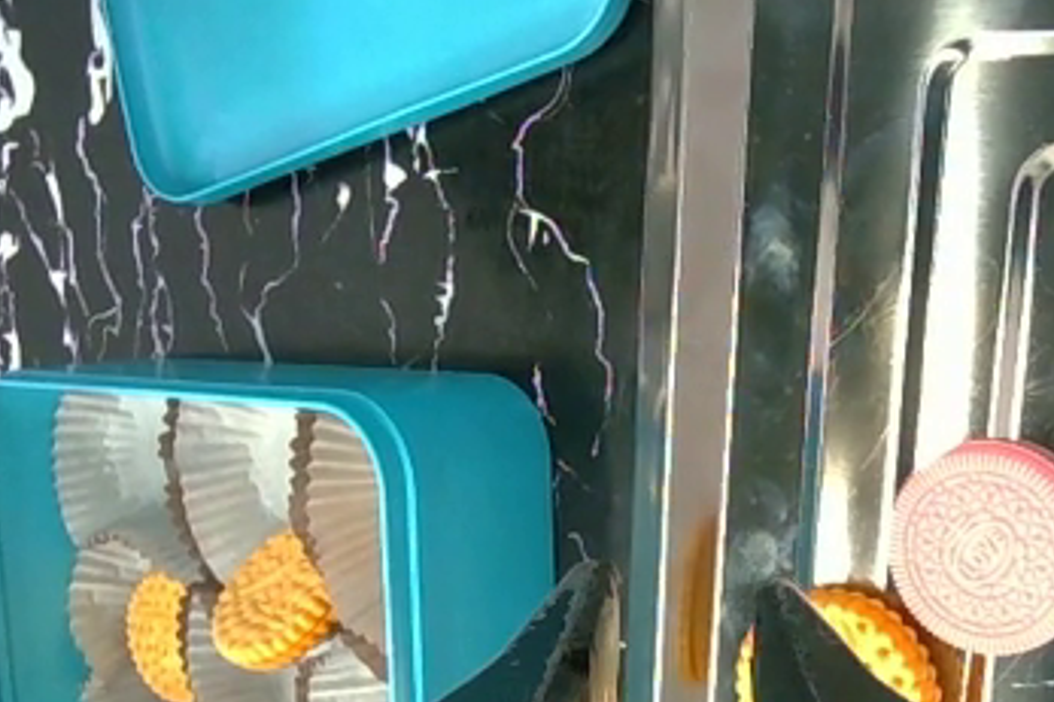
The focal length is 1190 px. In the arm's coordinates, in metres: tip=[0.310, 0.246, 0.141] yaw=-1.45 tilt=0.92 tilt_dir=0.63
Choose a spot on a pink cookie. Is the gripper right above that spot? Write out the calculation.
Pink cookie: at (997, 551)
Where the gripper would land: (989, 491)
Offset right in the picture ≈ 0.001 m
Offset up in the picture ≈ -0.013 m
Picture right, in the arm's axes = (cos(yaw), sin(yaw)) = (cos(-1.45), sin(-1.45)) = (0.121, -0.993)
Picture up, in the arm's axes = (-sin(yaw), cos(yaw)) = (0.993, 0.121)
Move = offset right × picture right + offset up × picture up = 0.001 × (0.121, -0.993) + (-0.013) × (0.993, 0.121) = (-0.013, -0.003) m
Goal = tip + move = (0.310, 0.246) + (-0.013, -0.003) = (0.297, 0.243) m
Length of the move = √((-0.013)² + (-0.003)²) = 0.013 m
Lined up (within 0.02 m)? 0.013 < 0.02, so yes
